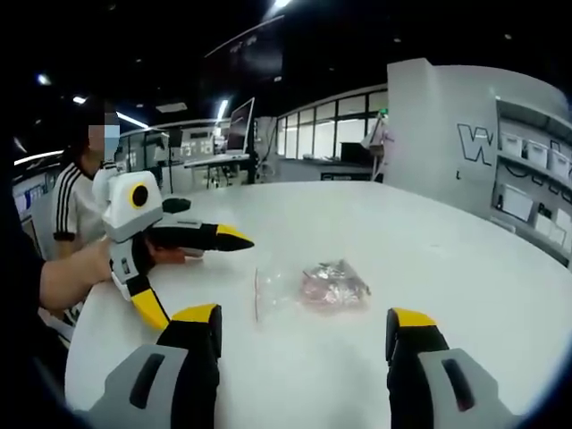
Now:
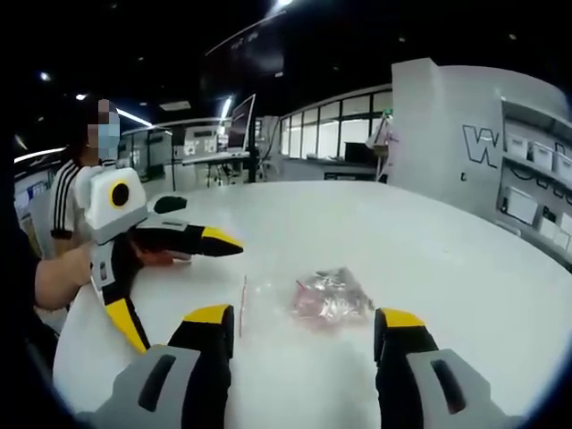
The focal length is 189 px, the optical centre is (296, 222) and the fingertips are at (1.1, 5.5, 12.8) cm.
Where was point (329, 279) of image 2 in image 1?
[331, 269]
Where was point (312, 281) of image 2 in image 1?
[316, 271]
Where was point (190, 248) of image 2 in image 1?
[205, 244]
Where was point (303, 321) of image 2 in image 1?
[309, 306]
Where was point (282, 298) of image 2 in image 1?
[291, 286]
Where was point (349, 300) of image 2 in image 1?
[349, 286]
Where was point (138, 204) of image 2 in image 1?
[156, 204]
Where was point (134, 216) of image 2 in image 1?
[152, 216]
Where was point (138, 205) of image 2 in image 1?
[155, 205]
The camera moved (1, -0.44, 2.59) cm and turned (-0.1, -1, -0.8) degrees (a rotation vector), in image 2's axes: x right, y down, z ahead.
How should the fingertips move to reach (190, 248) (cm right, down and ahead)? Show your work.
Same point in image 1: (205, 244)
Lens distortion: too large to triangulate
Depth ≈ 18.2 cm
Right of the camera ≈ -11.5 cm
Down from the camera ≈ 2.8 cm
From the fingertips = (right, down, depth) − fingertips = (-11.5, 2.8, 18.2) − (1.1, 5.5, 12.8) = (-12.6, -2.7, 5.4) cm
Would the fingertips close on that exact spot? no
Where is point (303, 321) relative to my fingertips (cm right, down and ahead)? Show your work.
Same point in image 1: (309, 306)
Lens distortion: too large to triangulate
Depth ≈ 16.2 cm
Right of the camera ≈ 0.7 cm
Down from the camera ≈ 9.4 cm
From the fingertips = (right, down, depth) − fingertips = (0.7, 9.4, 16.2) − (1.1, 5.5, 12.8) = (-0.4, 3.9, 3.4) cm
Would the fingertips close on that exact spot? no
